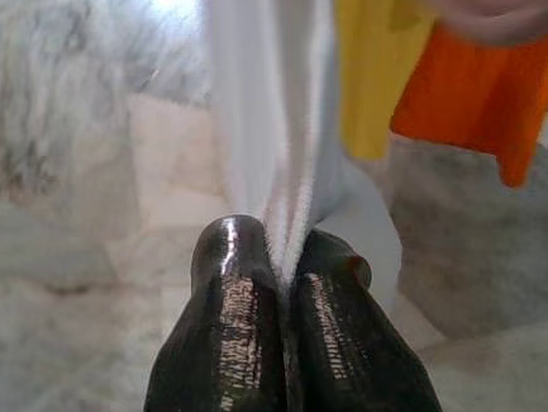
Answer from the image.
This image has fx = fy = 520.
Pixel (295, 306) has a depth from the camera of 71 mm.
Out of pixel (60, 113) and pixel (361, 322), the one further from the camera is pixel (60, 113).
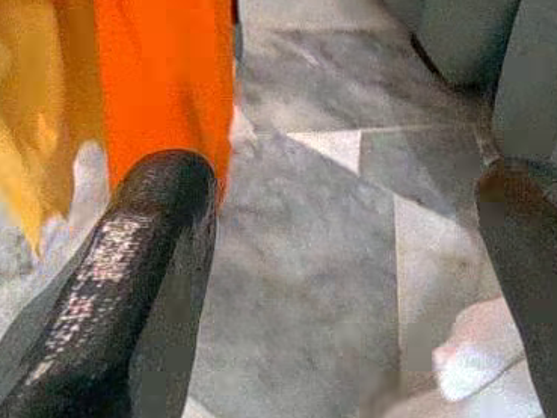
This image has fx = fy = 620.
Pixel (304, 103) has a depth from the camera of 1150 mm.
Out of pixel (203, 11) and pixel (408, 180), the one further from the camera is pixel (408, 180).
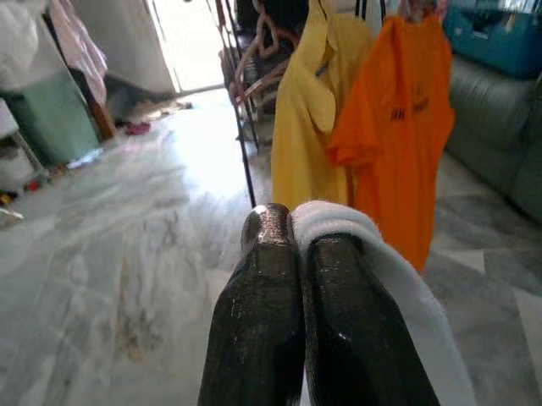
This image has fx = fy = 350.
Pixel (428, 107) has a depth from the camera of 756 mm.
